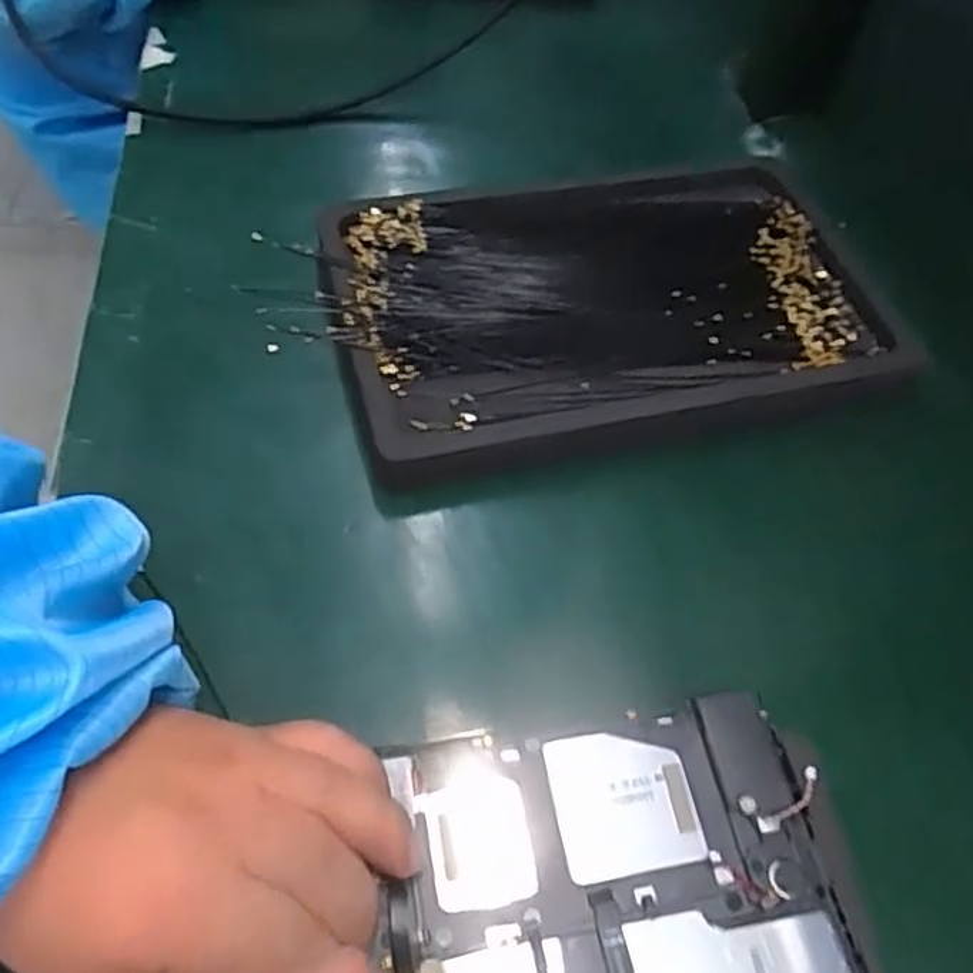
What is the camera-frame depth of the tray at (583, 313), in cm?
40.0
